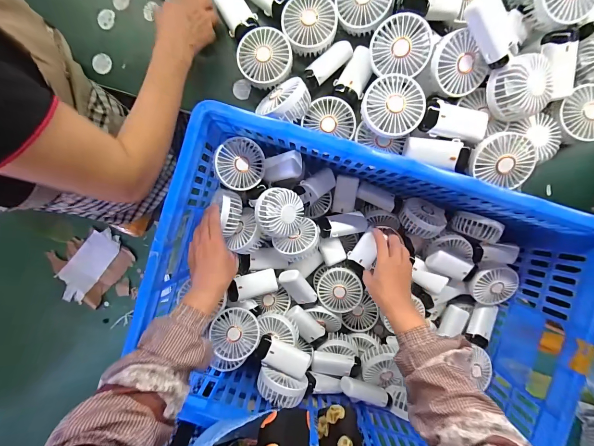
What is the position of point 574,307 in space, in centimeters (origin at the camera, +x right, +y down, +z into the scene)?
(42.4, 12.9, 43.5)

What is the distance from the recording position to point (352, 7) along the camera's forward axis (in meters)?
0.445

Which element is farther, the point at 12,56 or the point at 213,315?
the point at 213,315

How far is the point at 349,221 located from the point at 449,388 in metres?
0.299

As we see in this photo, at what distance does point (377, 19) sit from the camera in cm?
43.8

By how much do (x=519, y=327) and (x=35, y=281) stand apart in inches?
64.16

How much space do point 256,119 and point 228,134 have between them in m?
0.118

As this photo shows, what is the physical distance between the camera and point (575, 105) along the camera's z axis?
43.7 centimetres

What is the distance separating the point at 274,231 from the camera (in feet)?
1.615

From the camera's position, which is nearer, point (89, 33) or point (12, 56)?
point (12, 56)

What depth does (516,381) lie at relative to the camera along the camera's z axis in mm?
500

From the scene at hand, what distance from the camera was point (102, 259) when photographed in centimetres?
122.8

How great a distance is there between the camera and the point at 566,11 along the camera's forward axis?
1.279 ft

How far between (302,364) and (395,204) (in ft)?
1.143

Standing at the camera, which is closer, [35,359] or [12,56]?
[12,56]

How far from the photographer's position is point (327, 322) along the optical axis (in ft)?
1.942

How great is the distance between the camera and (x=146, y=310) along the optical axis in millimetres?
423

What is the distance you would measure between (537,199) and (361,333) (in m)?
0.403

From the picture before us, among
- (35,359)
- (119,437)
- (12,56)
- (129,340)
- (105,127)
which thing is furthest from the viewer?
(35,359)

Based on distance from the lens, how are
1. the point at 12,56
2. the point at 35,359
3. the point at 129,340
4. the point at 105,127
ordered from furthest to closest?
the point at 35,359, the point at 105,127, the point at 129,340, the point at 12,56

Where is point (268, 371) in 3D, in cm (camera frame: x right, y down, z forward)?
(-5.0, 25.9, 49.5)

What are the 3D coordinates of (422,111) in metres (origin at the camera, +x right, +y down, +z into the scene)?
(0.180, -0.160, 0.409)

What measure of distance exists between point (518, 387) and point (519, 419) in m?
0.049
